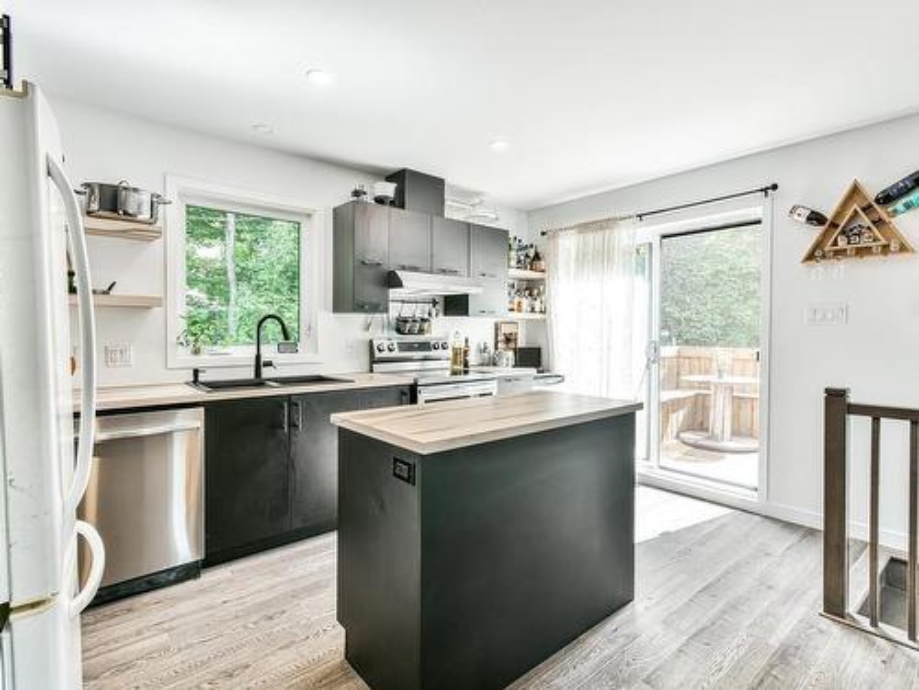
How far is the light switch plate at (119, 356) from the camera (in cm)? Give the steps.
Edge pixels: (103, 356), (132, 356)
Physical size ≈ 17.0 cm
Size in the image = 132 - 103 = 29 px
Focal length ≈ 480 px
Depth = focal length * physical size / size in the image = 480 * 17.0 / 29 = 281.4 cm
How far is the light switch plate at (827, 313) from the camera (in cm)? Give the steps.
Edge pixels: (805, 313), (849, 313)
Physical size ≈ 28.7 cm
Size in the image = 849 - 805 = 44 px
Depth = focal length * physical size / size in the image = 480 * 28.7 / 44 = 313.1 cm
